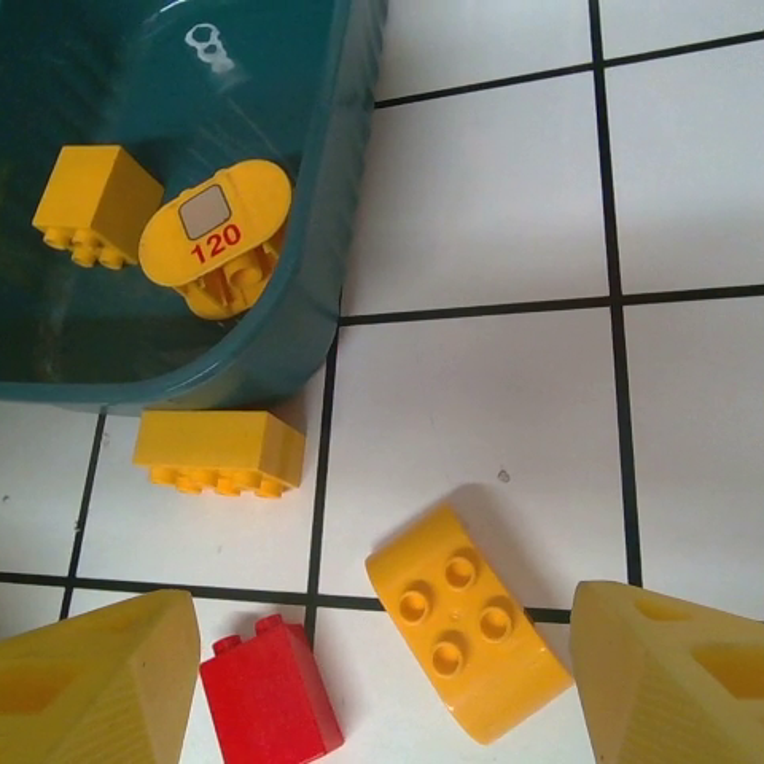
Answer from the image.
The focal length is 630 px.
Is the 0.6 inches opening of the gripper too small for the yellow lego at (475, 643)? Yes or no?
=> Yes.
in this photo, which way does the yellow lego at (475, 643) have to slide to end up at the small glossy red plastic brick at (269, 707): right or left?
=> Left.
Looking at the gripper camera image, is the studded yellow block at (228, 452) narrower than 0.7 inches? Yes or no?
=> No.
